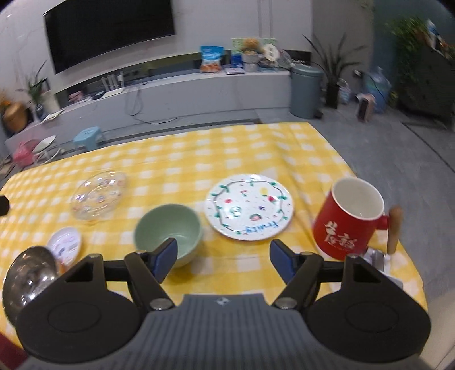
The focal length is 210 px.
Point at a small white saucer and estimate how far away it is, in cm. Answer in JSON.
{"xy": [64, 245], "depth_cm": 31.4}
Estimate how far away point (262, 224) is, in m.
0.328
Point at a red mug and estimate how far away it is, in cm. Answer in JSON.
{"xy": [351, 219], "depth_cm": 22.2}
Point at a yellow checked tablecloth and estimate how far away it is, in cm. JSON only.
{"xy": [184, 159], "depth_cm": 48.3}
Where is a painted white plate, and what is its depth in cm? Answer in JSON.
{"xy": [250, 207], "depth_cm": 35.7}
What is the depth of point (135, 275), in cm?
7.0
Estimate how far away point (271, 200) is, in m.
0.364
